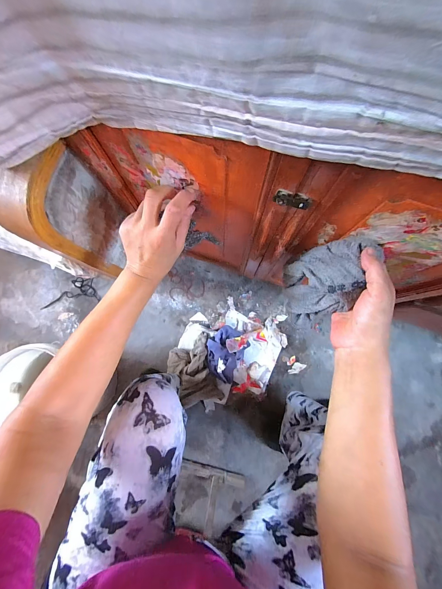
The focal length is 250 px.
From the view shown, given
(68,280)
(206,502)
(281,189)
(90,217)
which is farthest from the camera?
(68,280)

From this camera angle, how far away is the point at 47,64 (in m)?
0.21

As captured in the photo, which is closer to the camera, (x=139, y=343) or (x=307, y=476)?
(x=307, y=476)

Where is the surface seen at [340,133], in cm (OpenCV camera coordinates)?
(8.2, -11.0, 17.1)

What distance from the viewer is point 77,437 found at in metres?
0.30

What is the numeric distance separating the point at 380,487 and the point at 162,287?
29.32 inches

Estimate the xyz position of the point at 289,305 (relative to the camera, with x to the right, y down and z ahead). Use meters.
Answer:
(0.122, 0.020, 0.447)

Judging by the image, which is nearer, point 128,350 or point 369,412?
point 369,412

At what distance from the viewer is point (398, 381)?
806 mm

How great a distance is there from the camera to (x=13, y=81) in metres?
0.22

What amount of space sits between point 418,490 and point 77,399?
982mm

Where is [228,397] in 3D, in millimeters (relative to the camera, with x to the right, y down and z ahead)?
(23, 329, 797)

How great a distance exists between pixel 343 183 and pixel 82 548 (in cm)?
55.0

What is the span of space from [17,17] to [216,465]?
36.59 inches

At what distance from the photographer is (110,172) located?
372 millimetres

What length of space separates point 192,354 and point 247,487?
42.4cm

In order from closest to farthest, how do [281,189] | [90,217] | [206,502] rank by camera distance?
1. [281,189]
2. [90,217]
3. [206,502]

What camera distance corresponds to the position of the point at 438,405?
31.03 inches

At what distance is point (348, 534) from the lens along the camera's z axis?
272 millimetres

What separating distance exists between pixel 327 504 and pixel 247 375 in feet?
1.67

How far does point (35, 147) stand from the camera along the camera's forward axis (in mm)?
290

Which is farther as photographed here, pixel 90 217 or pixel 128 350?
pixel 128 350

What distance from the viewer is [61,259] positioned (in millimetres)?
570
